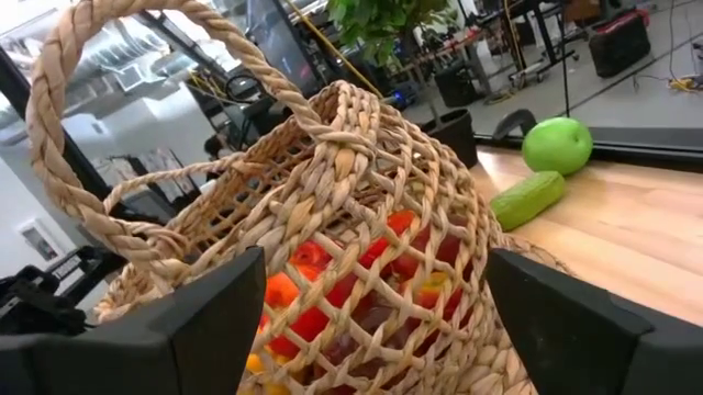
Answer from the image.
In your own frame, how far and which ways do you need to move to touch the basket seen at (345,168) (centimetres)?
1.2 cm to the left, then 0.7 cm up, then 8.0 cm forward.
How far across, left or right, is the cucumber from the jaws (centimetres)?
20.2 cm to the right.
How much further along its pointing direction must the tool tip go to reach the level of the cucumber (centimetres)?
31.2 cm.
